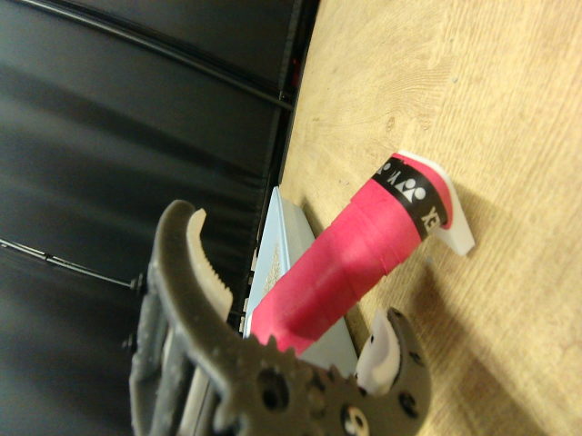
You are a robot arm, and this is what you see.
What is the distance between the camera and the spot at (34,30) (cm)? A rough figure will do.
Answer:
59
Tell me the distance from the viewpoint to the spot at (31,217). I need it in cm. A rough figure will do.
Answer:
64
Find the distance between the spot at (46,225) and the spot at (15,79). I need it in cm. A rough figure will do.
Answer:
34
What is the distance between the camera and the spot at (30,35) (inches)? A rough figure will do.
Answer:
23
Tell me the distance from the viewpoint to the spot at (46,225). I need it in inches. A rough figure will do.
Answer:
25
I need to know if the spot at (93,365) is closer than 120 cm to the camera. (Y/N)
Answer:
Y
